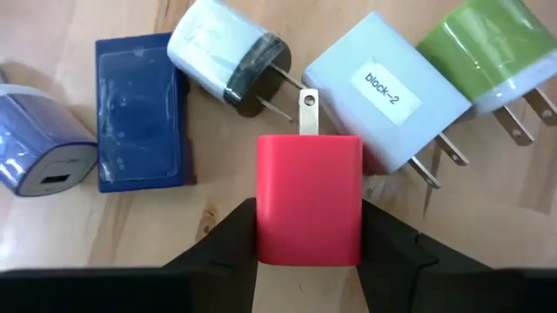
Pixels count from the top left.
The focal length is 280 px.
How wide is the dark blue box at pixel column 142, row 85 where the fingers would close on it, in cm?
approx. 3.4 centimetres
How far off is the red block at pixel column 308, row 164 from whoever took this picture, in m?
approx. 0.083 metres
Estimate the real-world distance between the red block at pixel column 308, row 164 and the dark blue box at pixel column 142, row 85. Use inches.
approx. 2.9 inches
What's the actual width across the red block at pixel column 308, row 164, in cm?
approx. 3.1 centimetres
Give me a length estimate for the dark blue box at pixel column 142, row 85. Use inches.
approx. 2.4 inches
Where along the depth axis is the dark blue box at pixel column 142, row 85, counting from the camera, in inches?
approx. 4.3 inches
